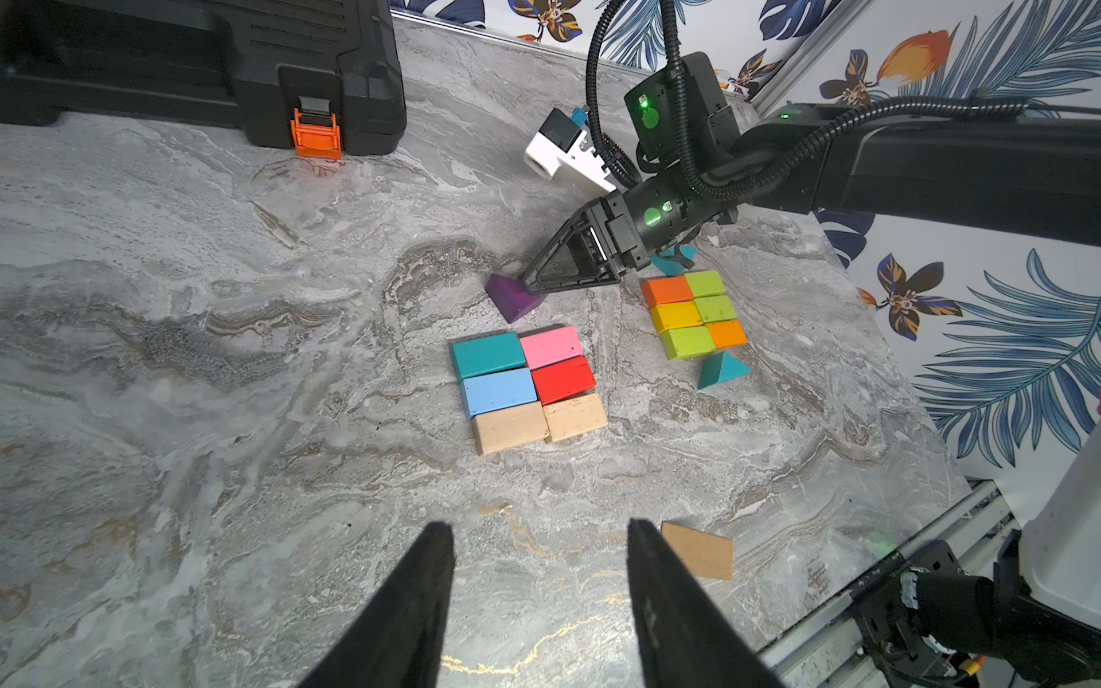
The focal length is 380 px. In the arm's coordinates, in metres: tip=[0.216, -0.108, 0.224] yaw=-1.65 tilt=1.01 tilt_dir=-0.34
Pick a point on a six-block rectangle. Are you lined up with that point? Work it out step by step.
Six-block rectangle: at (528, 390)
Where the gripper would land, going straight down: (427, 543)
Error right in the picture ≈ 0.069 m
Error up in the picture ≈ 0.110 m
Picture right, in the arm's axes = (cos(yaw), sin(yaw)) = (cos(-1.65), sin(-1.65)) = (-0.079, -0.997)
Picture up, in the arm's axes = (-sin(yaw), cos(yaw)) = (0.997, -0.079)
Move = error right × picture right + error up × picture up = 0.069 × (-0.079, -0.997) + 0.110 × (0.997, -0.079) = (0.104, -0.077) m
New position = tip + move = (0.216, -0.108) + (0.104, -0.077) = (0.320, -0.185) m
Length of the move = √(0.104² + (-0.077)²) = 0.129 m
Lined up (within 0.02 m)? 0.129 ≥ 0.02, so no
